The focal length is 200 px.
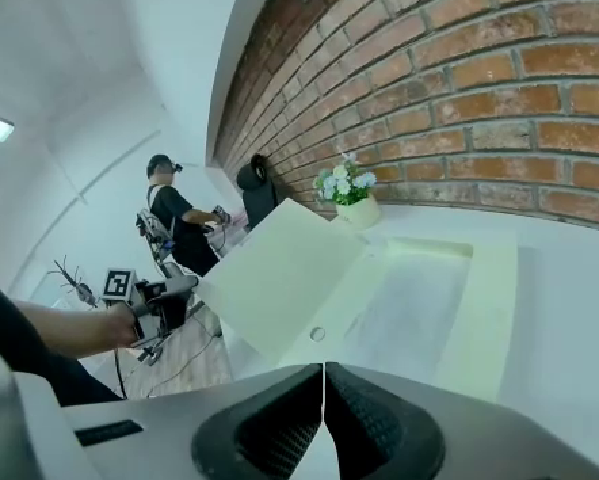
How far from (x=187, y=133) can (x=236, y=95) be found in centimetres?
130.0

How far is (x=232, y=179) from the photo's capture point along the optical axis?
7.728 ft

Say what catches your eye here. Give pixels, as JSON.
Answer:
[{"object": "lifted cover", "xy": [275, 271]}, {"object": "brick wall", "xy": [540, 68]}]

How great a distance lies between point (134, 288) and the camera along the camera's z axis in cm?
33.9

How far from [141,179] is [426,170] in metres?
2.898

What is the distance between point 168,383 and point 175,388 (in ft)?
0.670

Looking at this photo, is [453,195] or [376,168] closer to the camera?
[453,195]

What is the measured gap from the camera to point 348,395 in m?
0.072

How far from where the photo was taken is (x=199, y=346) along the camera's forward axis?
1978 millimetres

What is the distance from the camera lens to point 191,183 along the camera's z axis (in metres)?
2.427

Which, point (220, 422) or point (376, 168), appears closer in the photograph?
point (220, 422)

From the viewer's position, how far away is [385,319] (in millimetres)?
290

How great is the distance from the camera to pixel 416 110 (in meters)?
0.366

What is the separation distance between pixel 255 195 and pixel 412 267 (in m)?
1.101

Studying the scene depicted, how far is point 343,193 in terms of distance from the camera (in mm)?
493

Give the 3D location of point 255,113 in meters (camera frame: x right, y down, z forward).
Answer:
(-0.222, -0.618, 0.942)

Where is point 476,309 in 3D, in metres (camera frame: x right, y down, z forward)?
(0.195, 0.073, 0.171)

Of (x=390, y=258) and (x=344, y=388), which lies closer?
(x=344, y=388)
